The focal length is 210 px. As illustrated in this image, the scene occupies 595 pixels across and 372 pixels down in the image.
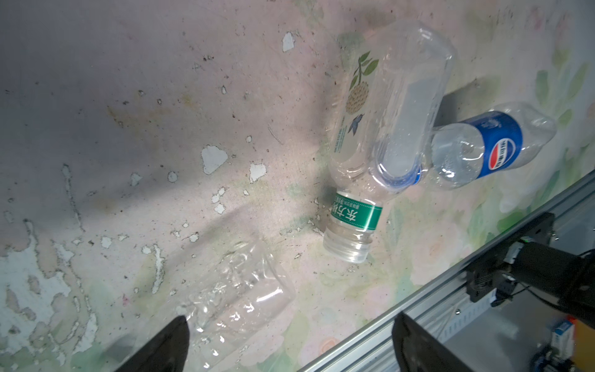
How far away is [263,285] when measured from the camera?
20.2 centimetres

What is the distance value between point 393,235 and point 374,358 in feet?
0.589

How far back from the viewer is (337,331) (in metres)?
0.258

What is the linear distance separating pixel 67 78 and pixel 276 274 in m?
0.197

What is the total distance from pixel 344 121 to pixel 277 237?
111 millimetres

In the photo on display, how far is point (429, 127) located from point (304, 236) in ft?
0.437

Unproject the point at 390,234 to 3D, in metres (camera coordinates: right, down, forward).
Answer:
(0.117, 0.039, 0.246)

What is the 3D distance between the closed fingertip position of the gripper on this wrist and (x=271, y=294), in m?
0.121

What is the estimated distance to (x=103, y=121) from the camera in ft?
0.431

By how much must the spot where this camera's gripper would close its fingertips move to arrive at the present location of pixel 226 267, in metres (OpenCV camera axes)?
(-0.057, 0.006, 0.089)

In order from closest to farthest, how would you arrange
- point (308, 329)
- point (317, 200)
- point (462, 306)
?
point (317, 200) → point (308, 329) → point (462, 306)

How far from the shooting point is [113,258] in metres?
0.153

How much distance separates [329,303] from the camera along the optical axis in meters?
0.242

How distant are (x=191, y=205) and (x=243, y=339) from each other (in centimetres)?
13.8

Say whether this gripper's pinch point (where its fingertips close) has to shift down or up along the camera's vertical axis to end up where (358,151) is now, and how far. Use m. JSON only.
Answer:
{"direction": "up", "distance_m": 0.083}

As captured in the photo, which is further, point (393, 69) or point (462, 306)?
point (462, 306)

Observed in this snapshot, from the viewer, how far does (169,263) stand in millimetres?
167

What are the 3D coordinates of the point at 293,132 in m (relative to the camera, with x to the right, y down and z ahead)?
(0.002, -0.052, 0.176)

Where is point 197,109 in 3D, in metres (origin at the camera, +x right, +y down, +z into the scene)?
(-0.066, -0.059, 0.147)

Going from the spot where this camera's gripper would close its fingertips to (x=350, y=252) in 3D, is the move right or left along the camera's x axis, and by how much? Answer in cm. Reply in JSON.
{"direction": "right", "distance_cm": 4.8}

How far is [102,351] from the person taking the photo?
0.545 feet

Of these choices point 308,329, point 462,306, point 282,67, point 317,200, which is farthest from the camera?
point 462,306

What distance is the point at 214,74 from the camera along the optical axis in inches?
5.74

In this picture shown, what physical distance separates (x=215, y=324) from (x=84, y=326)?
0.096m

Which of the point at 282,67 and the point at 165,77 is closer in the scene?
the point at 165,77

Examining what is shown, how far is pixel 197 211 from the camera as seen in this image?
165mm

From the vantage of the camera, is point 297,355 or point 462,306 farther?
point 462,306
